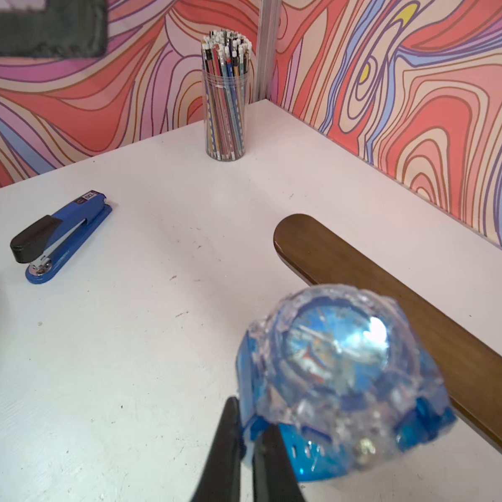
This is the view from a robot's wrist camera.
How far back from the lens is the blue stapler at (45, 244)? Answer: About 0.369 m
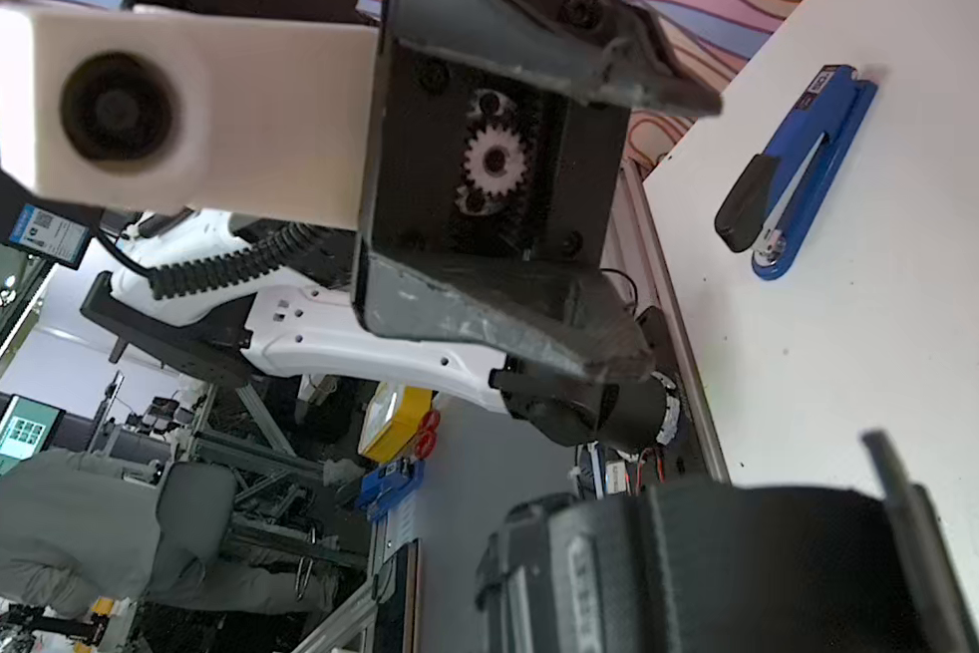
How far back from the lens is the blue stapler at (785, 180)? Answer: About 0.486 m
